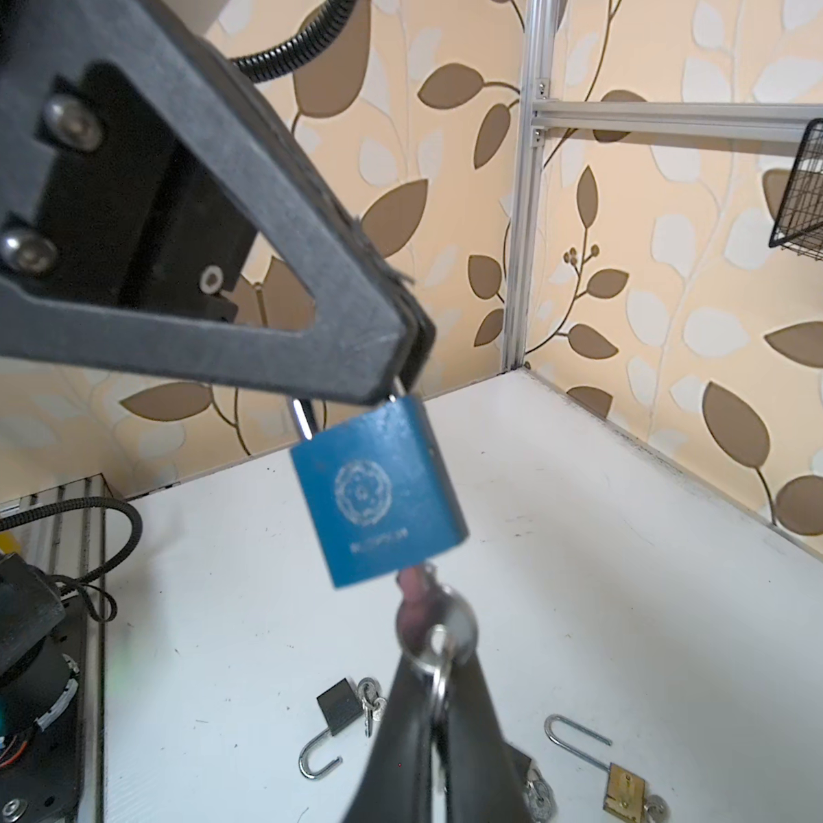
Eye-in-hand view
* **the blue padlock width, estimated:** 0.9 inches.
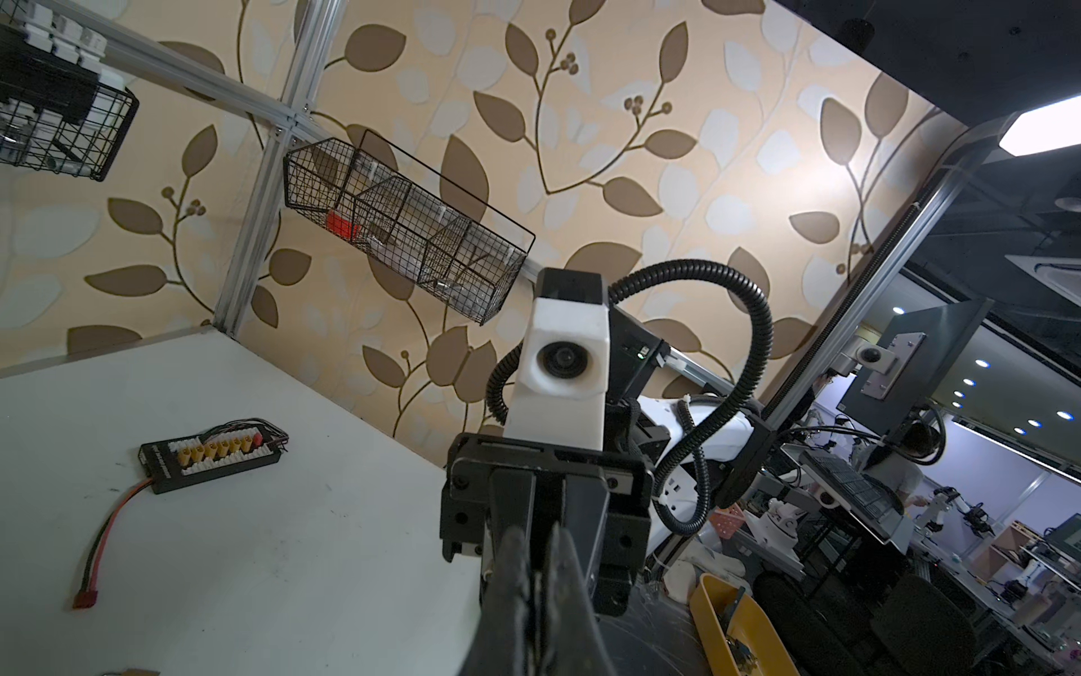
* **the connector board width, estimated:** 2.1 inches.
